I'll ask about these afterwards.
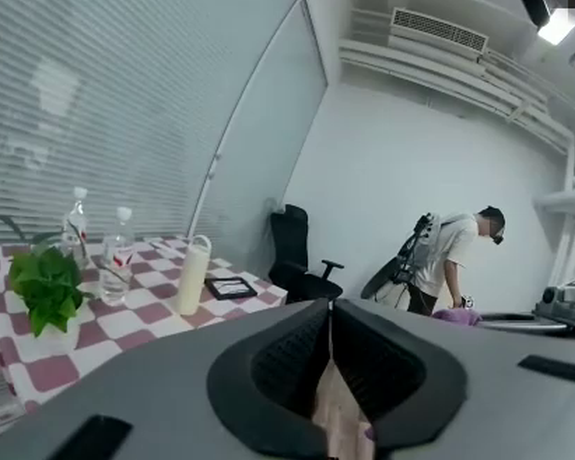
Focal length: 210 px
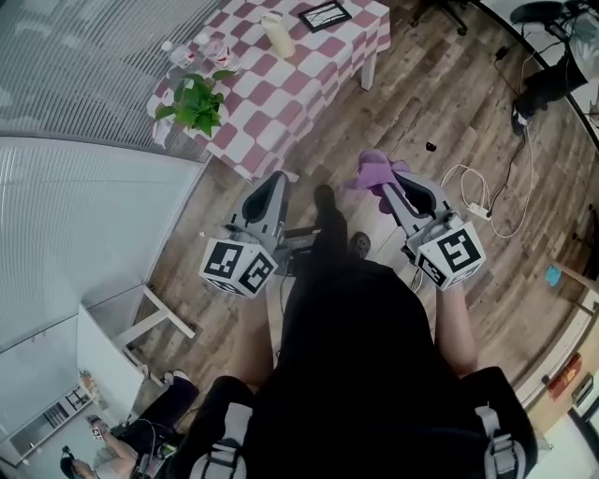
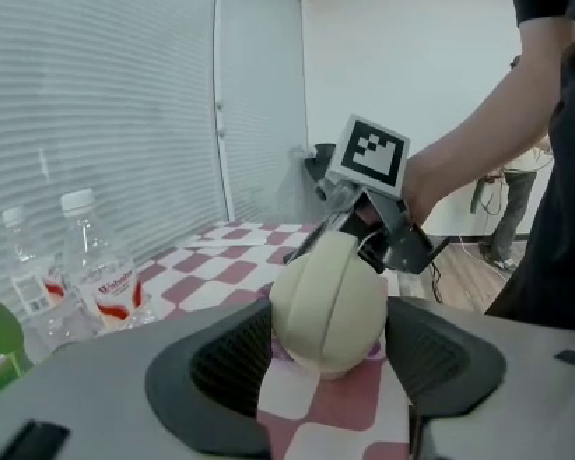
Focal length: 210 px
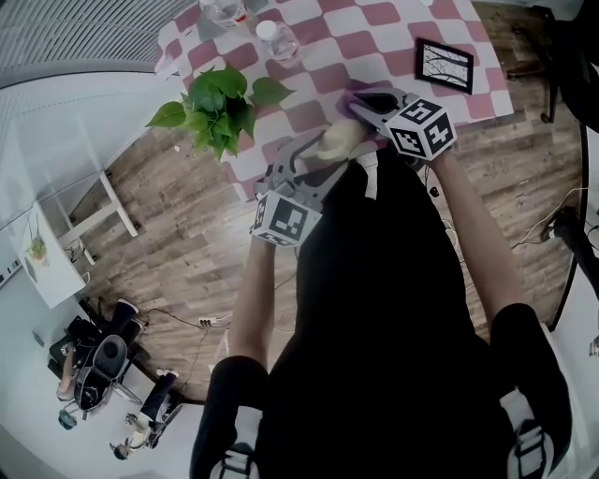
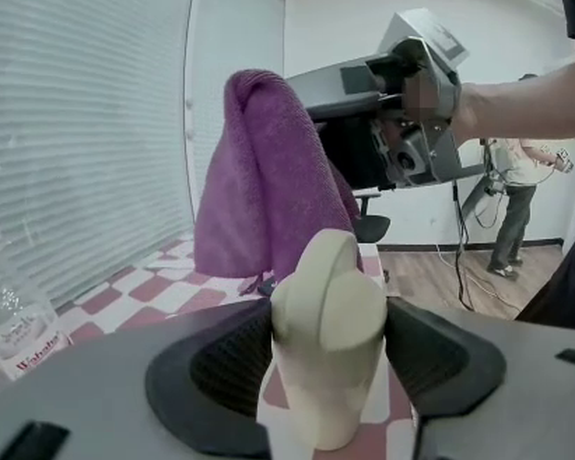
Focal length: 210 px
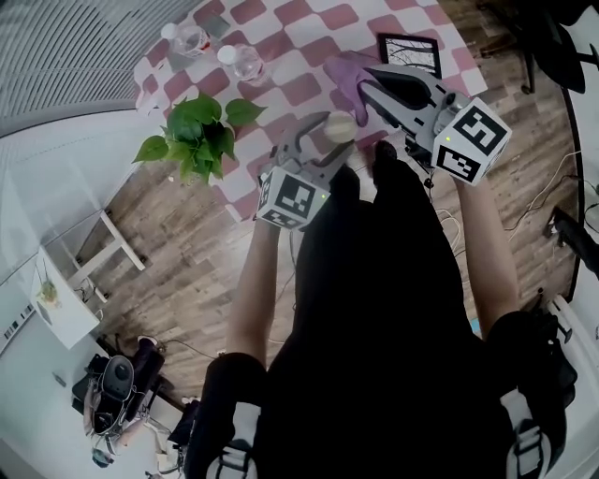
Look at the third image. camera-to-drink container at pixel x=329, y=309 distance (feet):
0.3
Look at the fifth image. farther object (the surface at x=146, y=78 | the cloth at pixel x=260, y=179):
surface at x=146, y=78
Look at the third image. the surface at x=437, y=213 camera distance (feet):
5.6
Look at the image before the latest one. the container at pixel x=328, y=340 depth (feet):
0.3
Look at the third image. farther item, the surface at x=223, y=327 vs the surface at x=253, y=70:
surface at x=253, y=70
